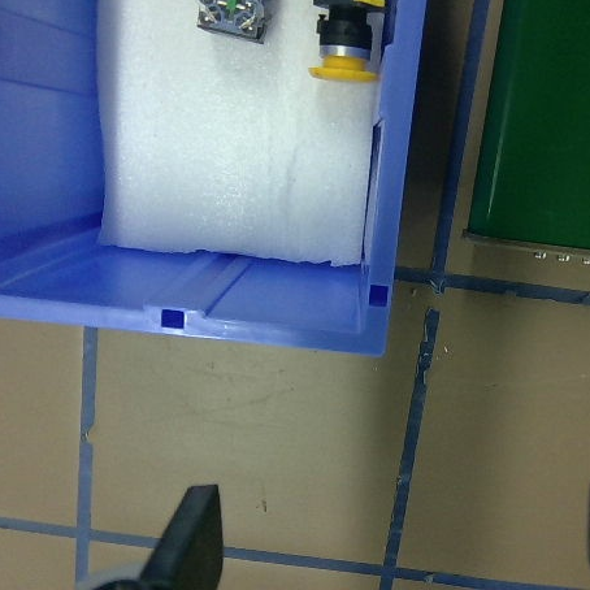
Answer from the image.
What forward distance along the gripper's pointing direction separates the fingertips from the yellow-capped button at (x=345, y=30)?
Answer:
190 mm forward.
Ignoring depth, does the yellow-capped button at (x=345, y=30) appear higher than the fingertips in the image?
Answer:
Yes.
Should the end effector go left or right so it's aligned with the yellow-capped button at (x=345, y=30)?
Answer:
Left!
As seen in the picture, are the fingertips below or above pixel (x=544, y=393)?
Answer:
Below.
